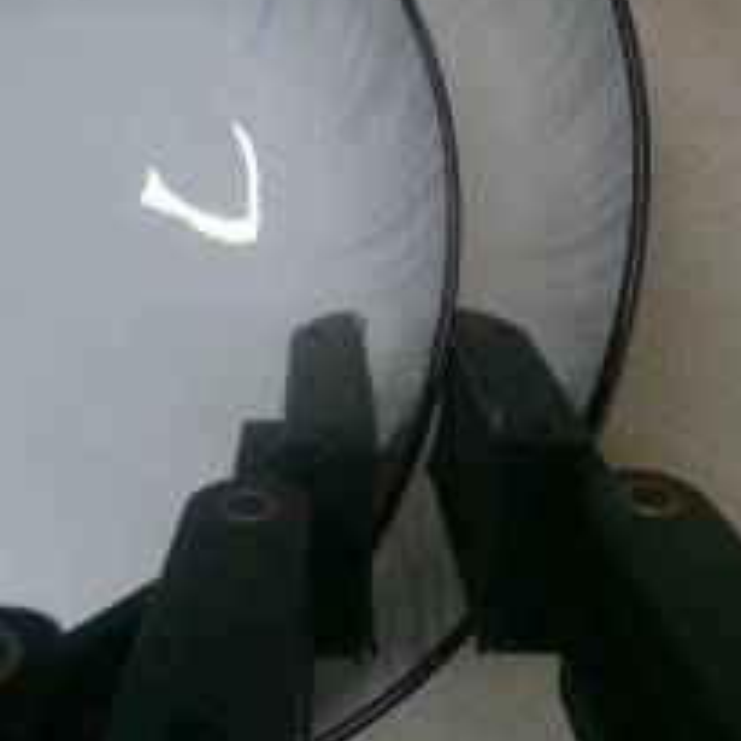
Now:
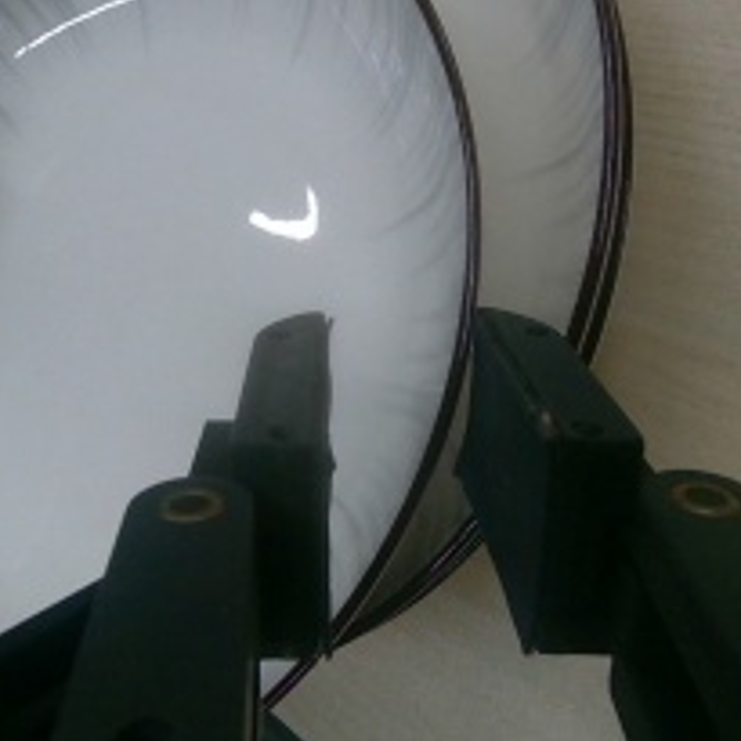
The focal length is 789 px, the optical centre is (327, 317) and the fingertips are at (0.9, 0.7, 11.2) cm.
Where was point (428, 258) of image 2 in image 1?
[386, 293]
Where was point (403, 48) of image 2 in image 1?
[382, 58]
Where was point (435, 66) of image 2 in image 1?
[420, 87]
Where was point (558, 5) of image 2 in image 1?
[576, 79]
